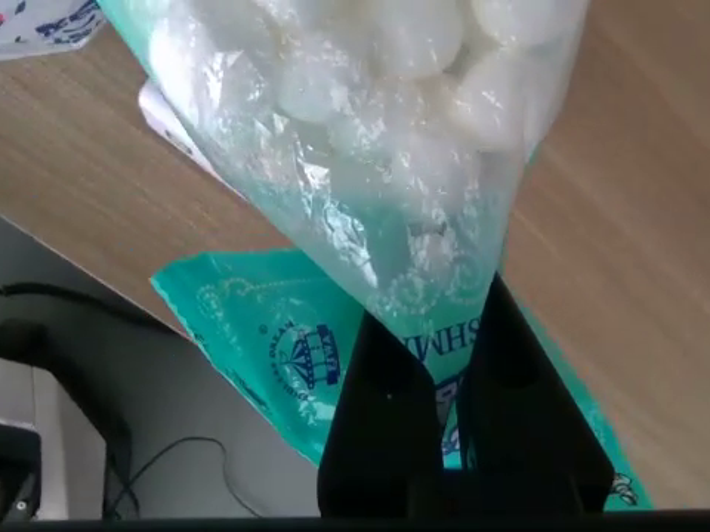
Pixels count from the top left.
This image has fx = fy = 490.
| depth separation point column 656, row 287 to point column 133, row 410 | 22 inches |
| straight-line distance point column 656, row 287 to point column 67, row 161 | 18 inches |
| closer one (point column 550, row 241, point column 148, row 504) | point column 550, row 241 |
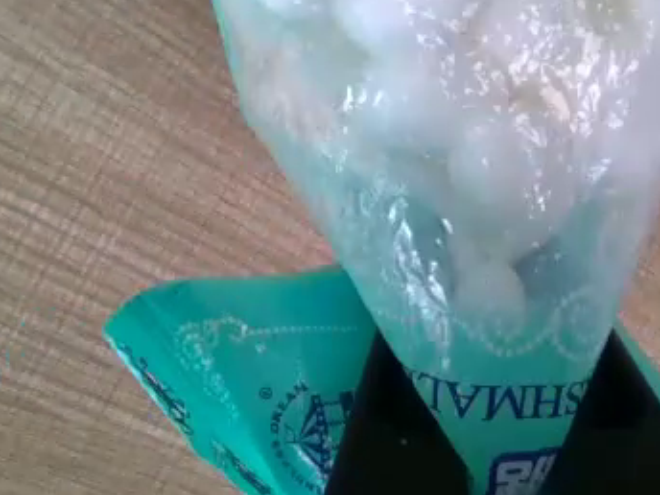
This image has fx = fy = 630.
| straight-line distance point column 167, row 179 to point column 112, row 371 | 2 inches |
